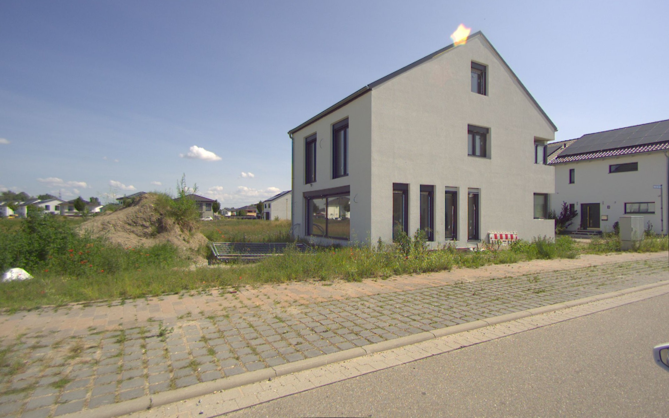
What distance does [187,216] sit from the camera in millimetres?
11717

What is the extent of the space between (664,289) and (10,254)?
1359 cm

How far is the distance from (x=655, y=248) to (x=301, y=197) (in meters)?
16.0

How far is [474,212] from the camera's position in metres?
15.9

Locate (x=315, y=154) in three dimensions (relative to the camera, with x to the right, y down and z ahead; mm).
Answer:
(-1046, -2694, 16819)

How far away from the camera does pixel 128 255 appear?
8.75m

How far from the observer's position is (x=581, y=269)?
343 inches

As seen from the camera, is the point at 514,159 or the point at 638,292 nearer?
the point at 638,292

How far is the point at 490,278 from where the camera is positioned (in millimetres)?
7478

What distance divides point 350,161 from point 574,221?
25.2 metres

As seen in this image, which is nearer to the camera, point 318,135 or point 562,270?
point 562,270

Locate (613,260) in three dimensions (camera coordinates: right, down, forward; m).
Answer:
(8.62, 1.46, 10.71)

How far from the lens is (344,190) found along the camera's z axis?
14657mm

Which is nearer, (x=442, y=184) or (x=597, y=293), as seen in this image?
(x=597, y=293)

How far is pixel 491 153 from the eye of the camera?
1622cm

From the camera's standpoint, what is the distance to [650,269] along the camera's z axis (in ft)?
29.7

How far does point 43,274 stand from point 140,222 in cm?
413

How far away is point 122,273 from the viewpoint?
22.8 ft

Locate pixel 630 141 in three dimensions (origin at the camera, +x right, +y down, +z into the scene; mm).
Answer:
(22539, -5129, 26341)

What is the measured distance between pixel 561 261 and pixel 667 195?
71.5 feet

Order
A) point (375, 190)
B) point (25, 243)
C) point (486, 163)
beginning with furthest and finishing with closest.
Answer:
1. point (486, 163)
2. point (375, 190)
3. point (25, 243)

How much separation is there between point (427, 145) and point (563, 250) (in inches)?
243

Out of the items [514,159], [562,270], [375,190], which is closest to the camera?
[562,270]
